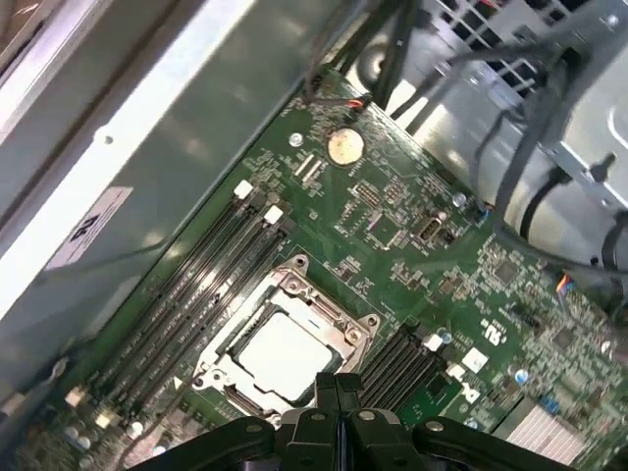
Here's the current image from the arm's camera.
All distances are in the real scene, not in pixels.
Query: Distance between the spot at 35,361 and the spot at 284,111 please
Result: Approximately 174 millimeters.
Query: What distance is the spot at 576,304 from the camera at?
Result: Estimated at 240 millimeters.
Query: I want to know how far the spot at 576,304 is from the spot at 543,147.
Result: Looks like 134 millimeters.
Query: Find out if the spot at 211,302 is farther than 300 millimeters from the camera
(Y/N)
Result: N
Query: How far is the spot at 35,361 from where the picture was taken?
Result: The depth is 174 millimeters.
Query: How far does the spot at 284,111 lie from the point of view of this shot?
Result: About 220 millimeters.
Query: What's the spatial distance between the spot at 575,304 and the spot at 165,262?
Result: They're about 251 millimeters apart.
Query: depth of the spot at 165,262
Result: I'd estimate 224 millimeters.
